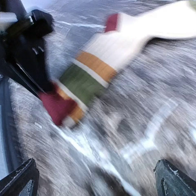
Expressed in the hand's own frame, the displacement to the sock at (93, 77) is 1 cm left, 4 cm up and 10 cm forward.
